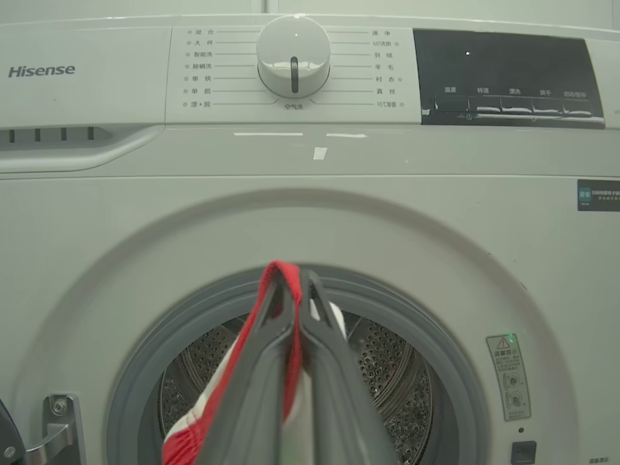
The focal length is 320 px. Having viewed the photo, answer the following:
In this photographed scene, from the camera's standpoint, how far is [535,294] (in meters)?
0.241

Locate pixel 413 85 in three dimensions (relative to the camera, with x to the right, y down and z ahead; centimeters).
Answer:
(7.5, -10.6, 23.6)

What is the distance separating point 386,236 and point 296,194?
7.6 centimetres

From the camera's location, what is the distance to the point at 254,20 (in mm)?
240

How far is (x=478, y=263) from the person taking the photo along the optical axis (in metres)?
0.247

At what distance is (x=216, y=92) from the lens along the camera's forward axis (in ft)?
0.757

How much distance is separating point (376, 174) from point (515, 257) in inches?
4.83

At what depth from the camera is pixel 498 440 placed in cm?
26.0

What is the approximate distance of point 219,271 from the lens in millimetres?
244

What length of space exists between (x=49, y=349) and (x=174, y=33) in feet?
0.852

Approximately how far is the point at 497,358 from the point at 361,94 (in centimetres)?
23.8

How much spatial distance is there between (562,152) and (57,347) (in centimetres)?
41.0

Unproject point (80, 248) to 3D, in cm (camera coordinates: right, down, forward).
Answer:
(-17.1, 1.3, 22.8)

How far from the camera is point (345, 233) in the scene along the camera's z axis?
0.245 metres

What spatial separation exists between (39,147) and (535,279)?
0.387 meters

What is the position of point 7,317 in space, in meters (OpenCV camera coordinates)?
(-0.226, 0.063, 0.219)

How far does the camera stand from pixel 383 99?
235 mm

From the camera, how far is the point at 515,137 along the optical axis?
0.763 feet
